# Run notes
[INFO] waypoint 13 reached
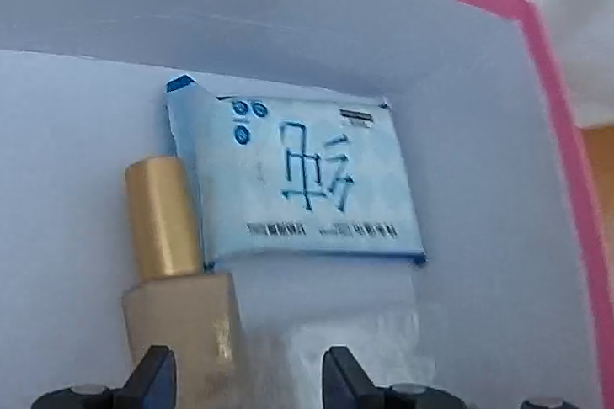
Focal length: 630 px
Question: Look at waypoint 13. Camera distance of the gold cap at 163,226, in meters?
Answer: 0.23 m.

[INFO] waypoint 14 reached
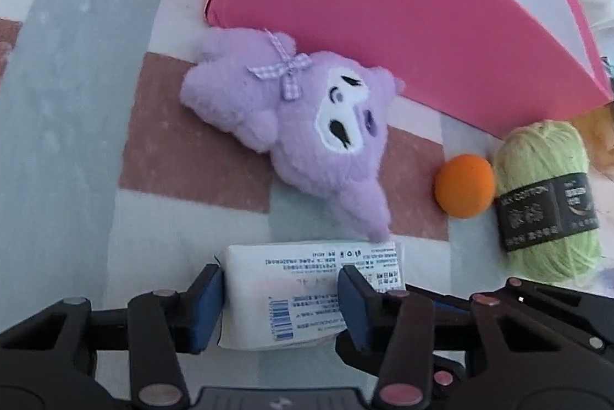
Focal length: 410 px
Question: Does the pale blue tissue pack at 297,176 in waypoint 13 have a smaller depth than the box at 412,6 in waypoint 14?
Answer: No.

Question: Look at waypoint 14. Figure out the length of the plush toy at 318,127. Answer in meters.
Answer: 0.10 m.

